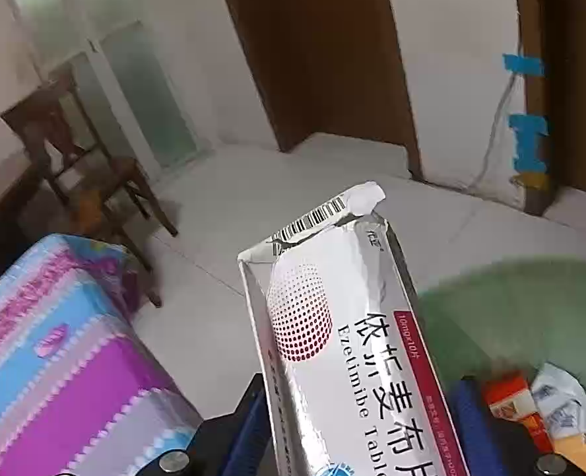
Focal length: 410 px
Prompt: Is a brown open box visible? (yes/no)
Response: No

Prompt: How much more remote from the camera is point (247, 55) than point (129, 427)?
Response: 62.3 in

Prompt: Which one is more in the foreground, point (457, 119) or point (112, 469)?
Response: Point (112, 469)

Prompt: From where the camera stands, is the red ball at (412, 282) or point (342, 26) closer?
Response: There isn't a red ball in this view.

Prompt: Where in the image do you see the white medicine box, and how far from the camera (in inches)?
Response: (365, 379), 3.8 in

